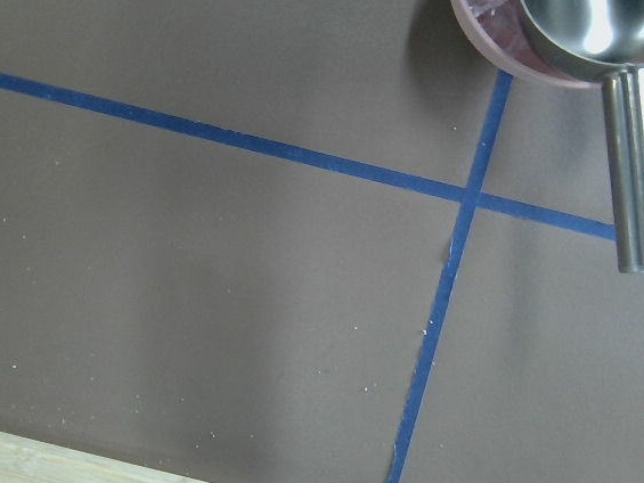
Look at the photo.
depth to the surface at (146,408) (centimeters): 37
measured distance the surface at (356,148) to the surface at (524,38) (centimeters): 12
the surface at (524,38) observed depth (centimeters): 27
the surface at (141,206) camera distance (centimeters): 35
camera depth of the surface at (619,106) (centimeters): 24
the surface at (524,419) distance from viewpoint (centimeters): 36
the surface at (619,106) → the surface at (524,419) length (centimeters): 22
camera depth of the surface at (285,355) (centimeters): 36
